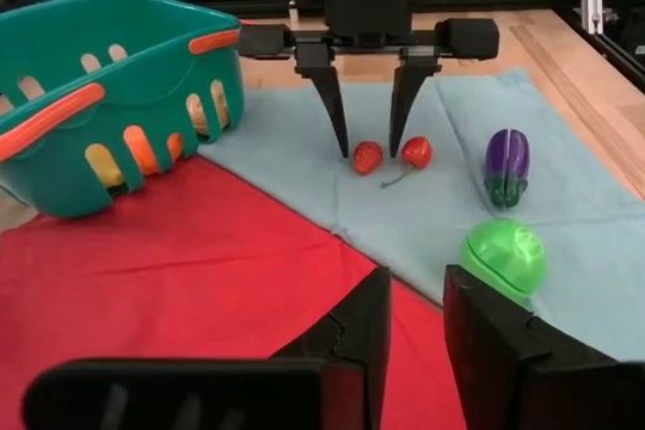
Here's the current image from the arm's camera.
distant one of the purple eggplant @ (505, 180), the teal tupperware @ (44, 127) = purple eggplant
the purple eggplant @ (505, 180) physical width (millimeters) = 31
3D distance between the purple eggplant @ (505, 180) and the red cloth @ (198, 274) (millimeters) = 216
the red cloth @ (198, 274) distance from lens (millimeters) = 242
